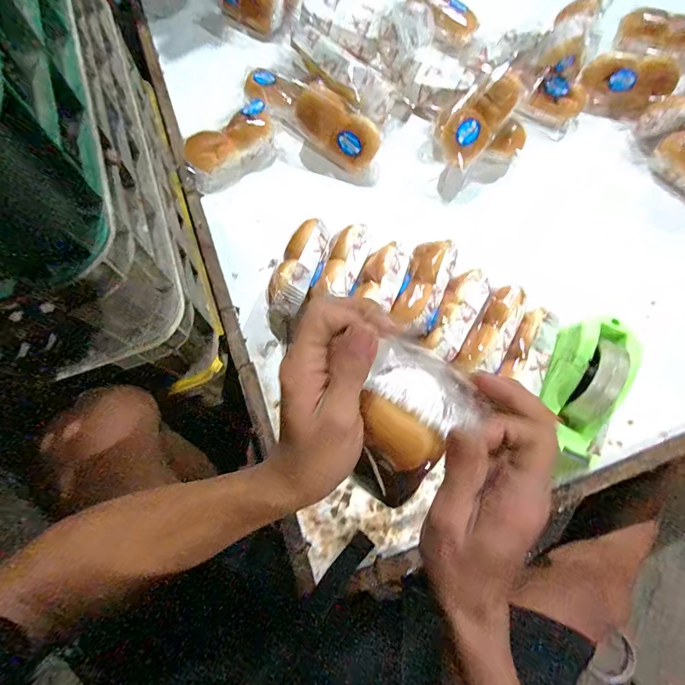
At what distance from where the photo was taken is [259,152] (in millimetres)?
619

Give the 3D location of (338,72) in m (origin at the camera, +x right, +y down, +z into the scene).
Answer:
(-0.007, -0.400, 0.557)

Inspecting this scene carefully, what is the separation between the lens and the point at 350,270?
0.49m

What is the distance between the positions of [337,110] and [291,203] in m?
0.16

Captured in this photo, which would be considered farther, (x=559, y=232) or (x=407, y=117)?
(x=407, y=117)

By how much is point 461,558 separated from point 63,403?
1.346 feet

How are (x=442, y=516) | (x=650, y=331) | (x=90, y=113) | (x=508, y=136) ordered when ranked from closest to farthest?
1. (x=442, y=516)
2. (x=90, y=113)
3. (x=650, y=331)
4. (x=508, y=136)

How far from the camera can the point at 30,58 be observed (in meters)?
0.26

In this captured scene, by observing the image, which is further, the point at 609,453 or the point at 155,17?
the point at 155,17

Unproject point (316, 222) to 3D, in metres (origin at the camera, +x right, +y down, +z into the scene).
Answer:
(-0.035, -0.161, 0.506)

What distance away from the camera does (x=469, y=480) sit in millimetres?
214

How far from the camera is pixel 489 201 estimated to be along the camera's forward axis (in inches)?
24.19

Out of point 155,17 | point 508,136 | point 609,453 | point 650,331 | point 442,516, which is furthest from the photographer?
point 155,17

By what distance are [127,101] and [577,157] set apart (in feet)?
2.24

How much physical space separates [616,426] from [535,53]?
1.977 feet

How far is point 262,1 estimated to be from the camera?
71.0 cm

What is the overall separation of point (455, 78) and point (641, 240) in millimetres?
397

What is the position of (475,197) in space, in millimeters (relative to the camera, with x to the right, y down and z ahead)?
(216, -236, 612)

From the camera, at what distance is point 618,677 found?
0.63m

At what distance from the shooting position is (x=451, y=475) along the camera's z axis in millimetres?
220

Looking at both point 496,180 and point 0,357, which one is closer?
point 0,357

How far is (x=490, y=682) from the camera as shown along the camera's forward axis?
21.5 cm

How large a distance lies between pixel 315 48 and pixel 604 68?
50.1 centimetres
